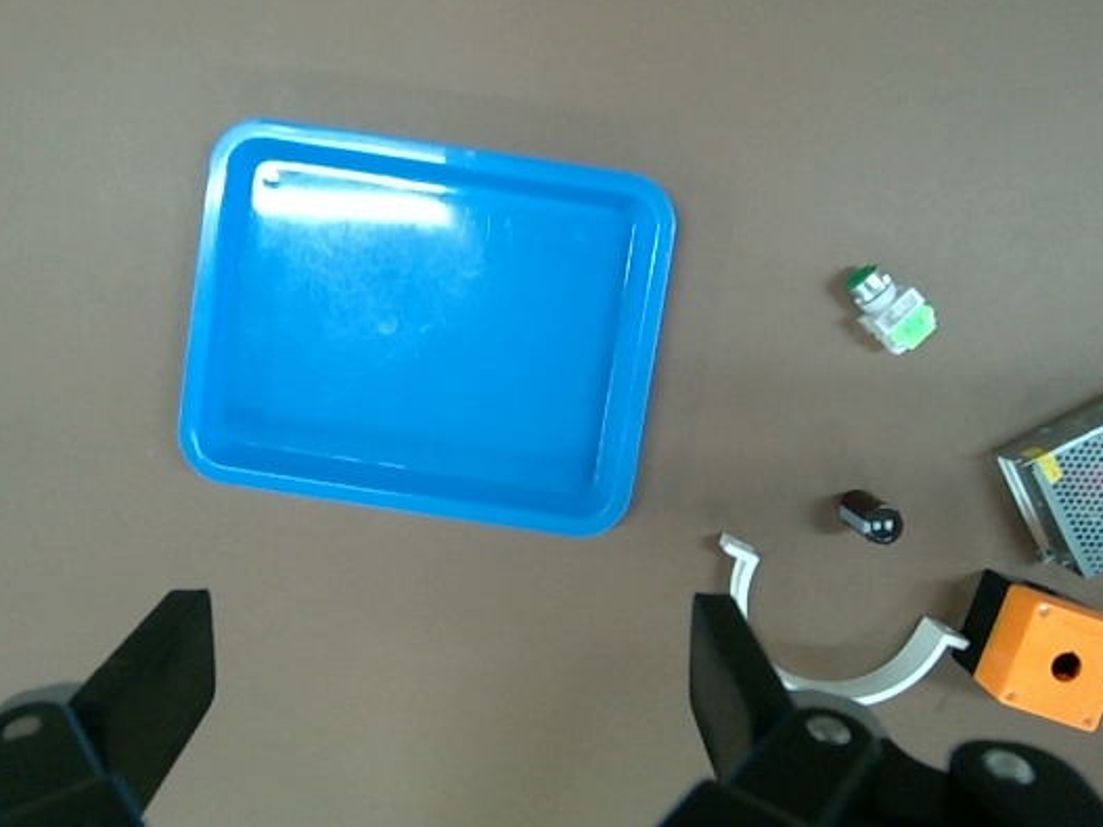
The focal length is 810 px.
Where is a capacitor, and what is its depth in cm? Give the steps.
Location: (880, 522)
Endpoints: (840, 498), (899, 535)
Apparent size = √((899 - 840)² + (535 - 498)²) = 70 px
Physical size ≈ 4.9 cm
Depth = focal length × physical size / apparent size = 810 × 4.9 / 70 = 56.7 cm
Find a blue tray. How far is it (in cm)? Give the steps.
Location: (423, 336)
Endpoints: (195, 293), (653, 362)
Apparent size = √((653 - 195)² + (362 - 293)²) = 463 px
Physical size ≈ 33.2 cm
Depth = focal length × physical size / apparent size = 810 × 33.2 / 463 = 58.1 cm
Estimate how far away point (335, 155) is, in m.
0.583
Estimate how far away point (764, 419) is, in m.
0.610
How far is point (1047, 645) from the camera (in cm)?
55.9
